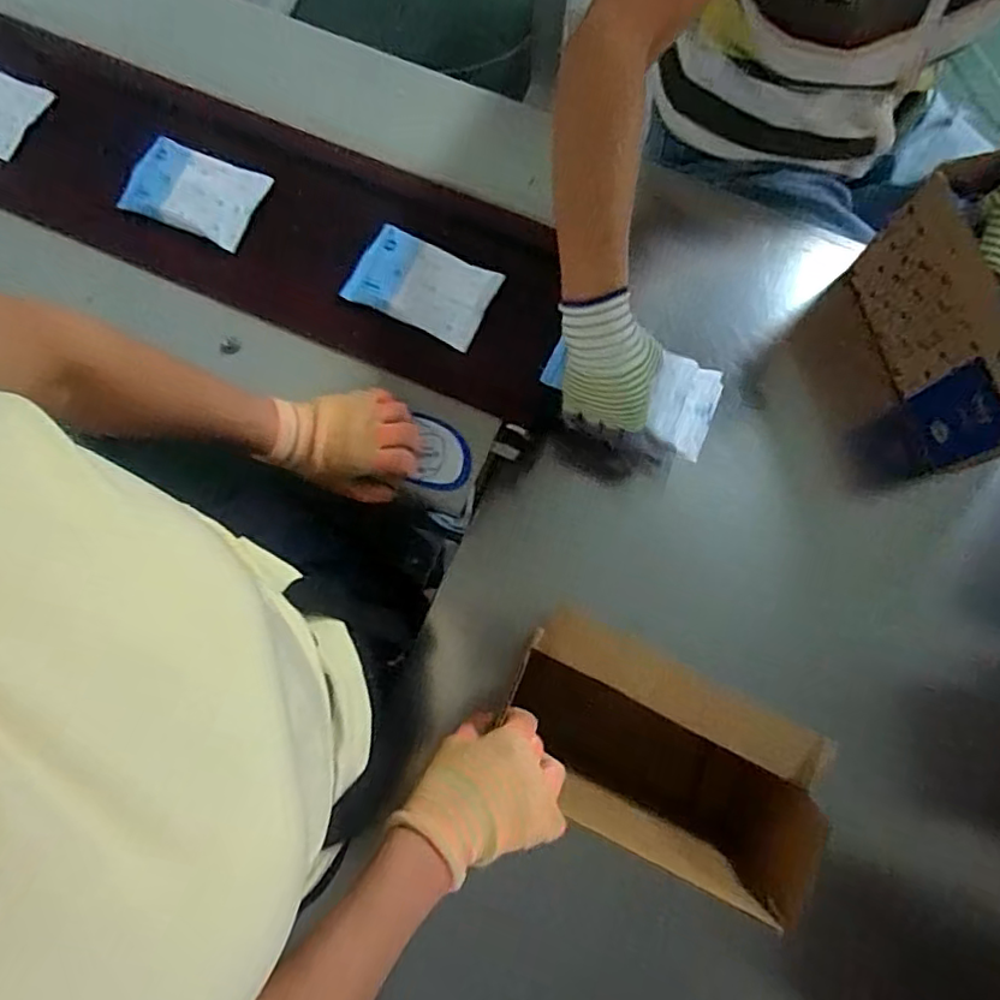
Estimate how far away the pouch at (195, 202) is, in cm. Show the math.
Opposite edges: (134, 166), (254, 214)
Real size ≈ 13.0 cm
Size in pixels = √((254 - 134)² + (214 - 166)²) = 129 px
Focal length ≈ 690 px
Depth = focal length · real size / size in pixels = 690 · 13.0 / 129 = 69.5 cm
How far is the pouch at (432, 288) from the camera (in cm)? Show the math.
Opposite edges: (359, 258), (484, 315)
Real size ≈ 13.4 cm
Size in pixels = √((484 - 359)² + (315 - 258)²) = 137 px
Depth = focal length · real size / size in pixels = 690 · 13.4 / 137 = 67.5 cm
